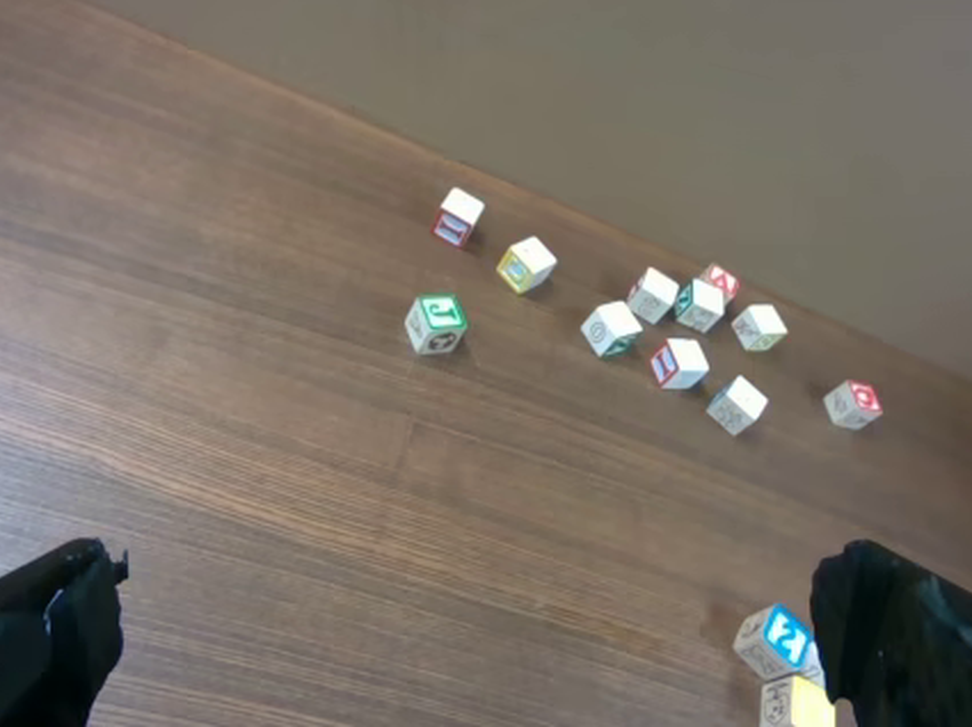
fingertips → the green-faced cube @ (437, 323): 41.3 centimeters
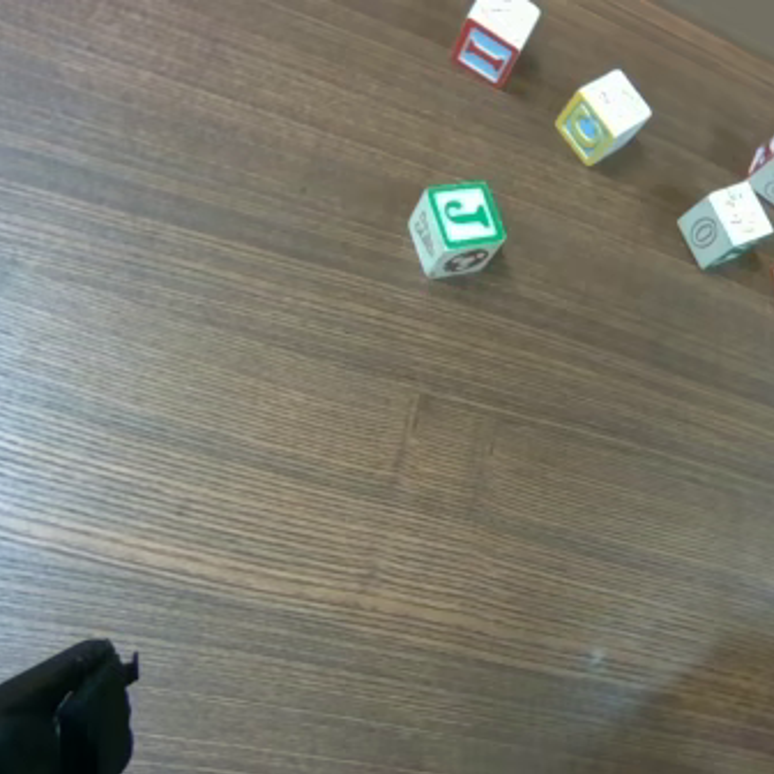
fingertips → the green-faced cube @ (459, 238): 24.8 centimeters
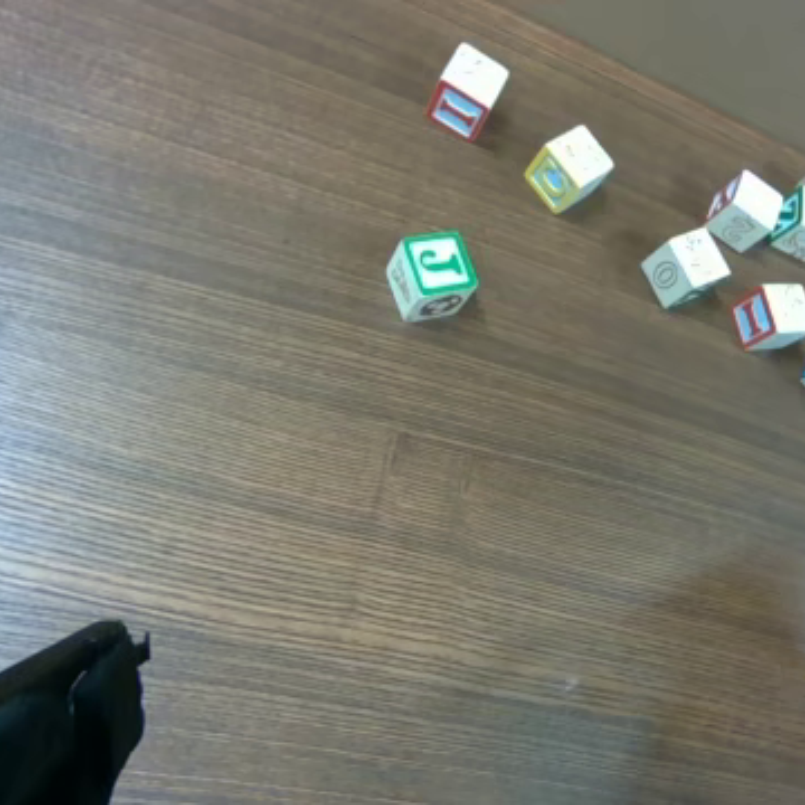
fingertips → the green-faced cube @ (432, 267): 25.4 centimeters
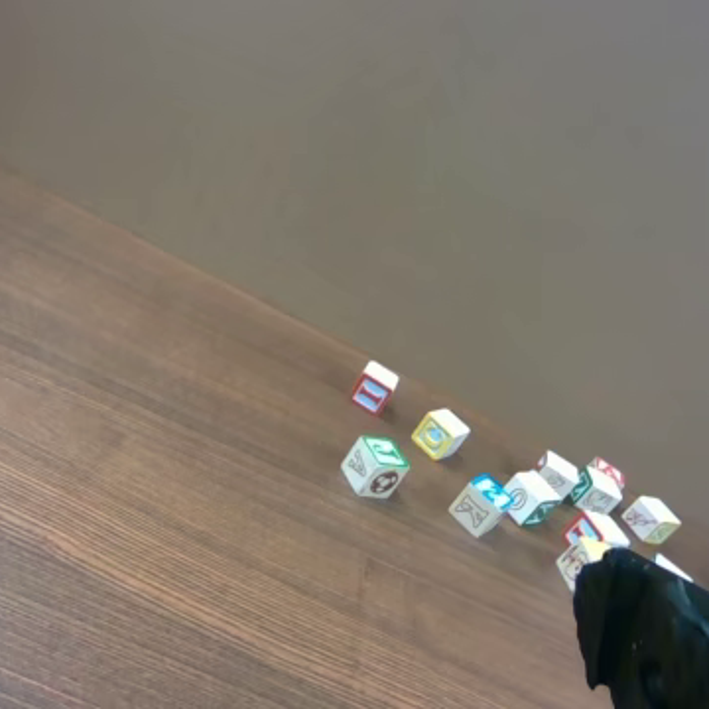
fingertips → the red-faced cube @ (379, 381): 44.3 centimeters
